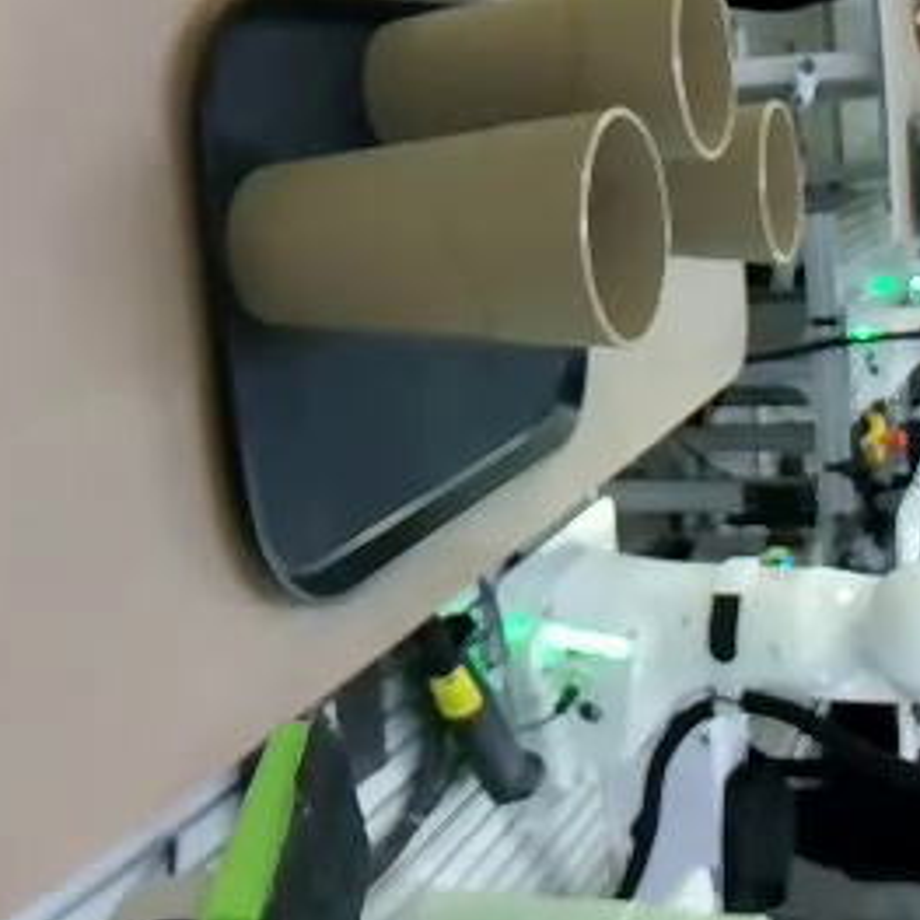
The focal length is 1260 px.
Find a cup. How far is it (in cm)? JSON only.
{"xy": [631, 43], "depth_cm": 51.8}
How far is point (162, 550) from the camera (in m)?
0.450
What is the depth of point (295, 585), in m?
0.507
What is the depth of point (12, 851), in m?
0.363
